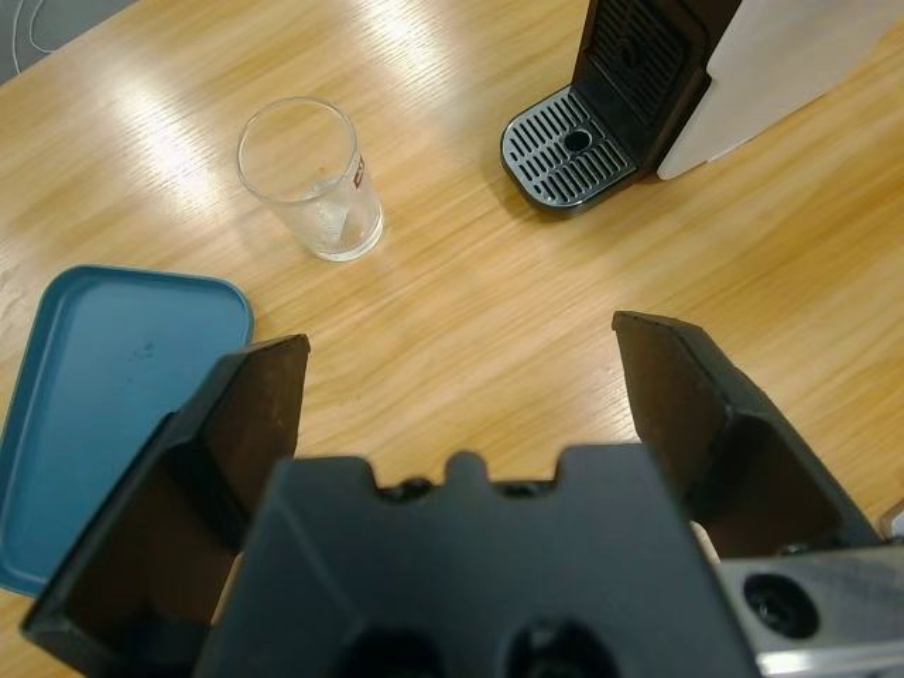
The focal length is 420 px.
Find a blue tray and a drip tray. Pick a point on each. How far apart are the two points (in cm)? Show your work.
Blue tray: at (123, 342), depth ≈ 31.4 cm
Drip tray: at (562, 156), depth ≈ 29.9 cm
Gap across the image ≈ 35.2 cm
Depth gap = 31.4 - 29.9 = 1.5 cm
Distance = sqrt(gap across the image^2 + depth gap^2) = sqrt(35.2^2 + 1.5^2) = 35.2 cm
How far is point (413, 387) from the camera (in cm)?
29.8
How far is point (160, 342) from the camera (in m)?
0.312
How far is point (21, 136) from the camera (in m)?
0.352
